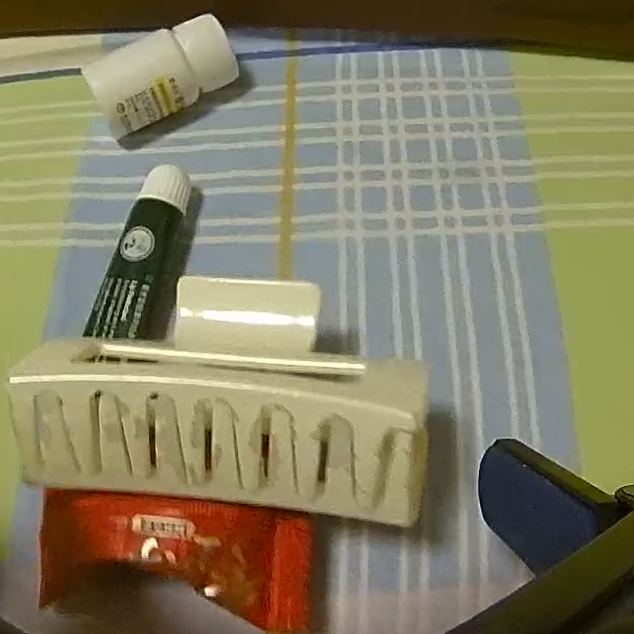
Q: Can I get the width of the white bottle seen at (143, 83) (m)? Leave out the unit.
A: 0.027
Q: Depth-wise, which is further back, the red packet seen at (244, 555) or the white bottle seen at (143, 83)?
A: white bottle
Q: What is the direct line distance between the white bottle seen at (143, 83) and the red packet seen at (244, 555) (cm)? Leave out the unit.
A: 14.7
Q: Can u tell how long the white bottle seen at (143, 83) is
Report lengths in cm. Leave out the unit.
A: 4.6
